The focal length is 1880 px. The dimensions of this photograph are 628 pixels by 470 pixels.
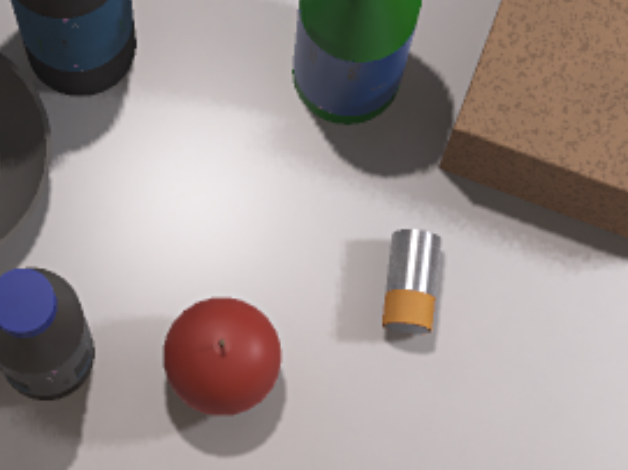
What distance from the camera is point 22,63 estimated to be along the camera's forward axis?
3.322 ft

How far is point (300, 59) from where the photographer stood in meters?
0.96

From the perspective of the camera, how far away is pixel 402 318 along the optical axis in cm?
96.0

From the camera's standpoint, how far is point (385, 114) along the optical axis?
1014 millimetres

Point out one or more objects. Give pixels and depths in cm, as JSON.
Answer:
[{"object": "battery", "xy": [411, 281], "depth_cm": 96.5}, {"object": "bottle", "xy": [355, 24], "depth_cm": 88.9}]

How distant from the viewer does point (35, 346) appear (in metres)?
0.87

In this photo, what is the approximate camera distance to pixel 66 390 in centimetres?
95.2
